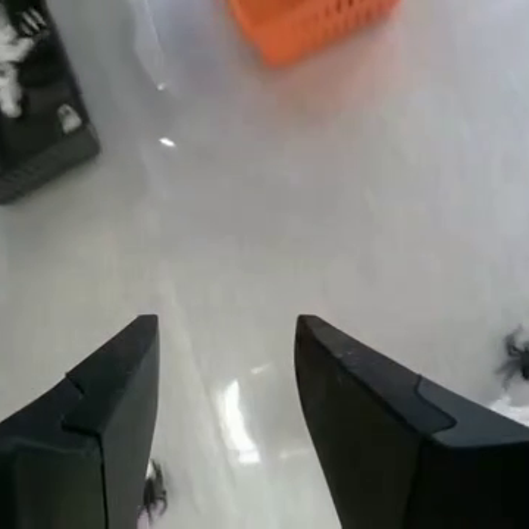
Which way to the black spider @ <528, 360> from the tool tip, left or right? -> Right
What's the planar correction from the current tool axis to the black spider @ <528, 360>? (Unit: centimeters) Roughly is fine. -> Right by 16cm; down by 7cm
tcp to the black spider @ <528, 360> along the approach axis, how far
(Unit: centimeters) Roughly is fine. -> Approx. 11cm
